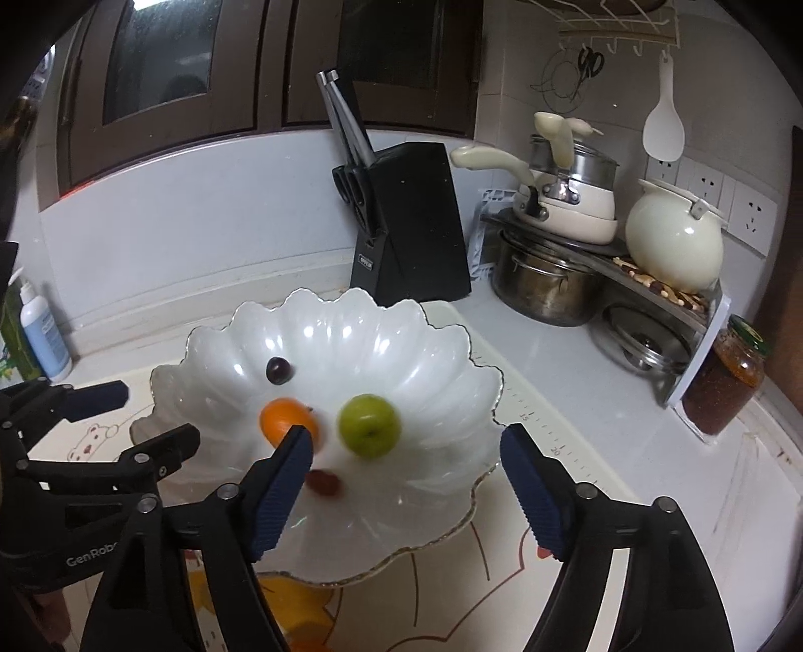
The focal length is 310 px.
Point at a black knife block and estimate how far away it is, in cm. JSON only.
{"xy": [414, 257], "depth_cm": 38.7}
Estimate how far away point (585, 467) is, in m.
0.237
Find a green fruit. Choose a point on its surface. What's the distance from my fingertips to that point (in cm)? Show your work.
Where the fingertips would meet: at (408, 430), depth ~ 12.9 cm
Green fruit: at (369, 424), depth ~ 21.8 cm
Ahead = object depth - fingertip depth = 21.8 - 12.9 = 8.9 cm
Right of the fingertips ~ -2.7 cm
Down from the fingertips ~ 2.1 cm
Distance = sqrt(ahead**2 + right**2 + down**2) = sqrt(8.9**2 + (-2.7)**2 + 2.1**2) = 9.5 cm
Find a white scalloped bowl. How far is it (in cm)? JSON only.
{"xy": [402, 501], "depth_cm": 19.8}
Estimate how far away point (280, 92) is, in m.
0.321
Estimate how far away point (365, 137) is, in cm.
27.5
